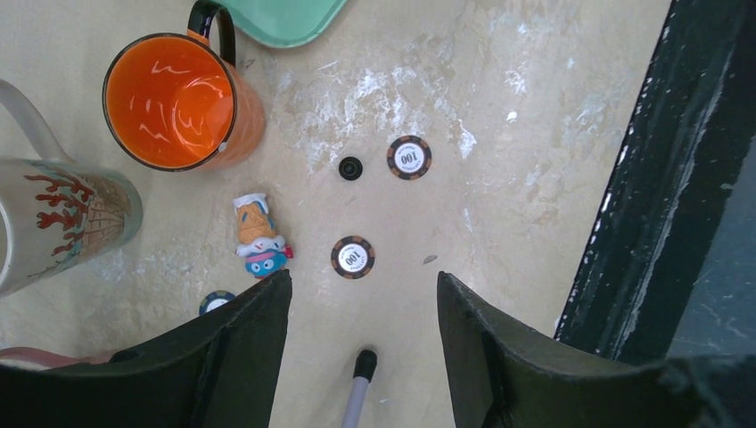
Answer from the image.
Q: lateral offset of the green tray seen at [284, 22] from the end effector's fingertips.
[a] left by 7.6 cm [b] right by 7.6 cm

[a]

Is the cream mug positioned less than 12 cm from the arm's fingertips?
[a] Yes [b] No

[b]

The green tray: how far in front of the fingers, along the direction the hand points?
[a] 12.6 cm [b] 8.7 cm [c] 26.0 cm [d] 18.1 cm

[c]

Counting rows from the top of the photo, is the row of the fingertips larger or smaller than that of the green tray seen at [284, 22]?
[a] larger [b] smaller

[a]

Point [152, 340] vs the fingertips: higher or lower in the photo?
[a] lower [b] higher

[a]

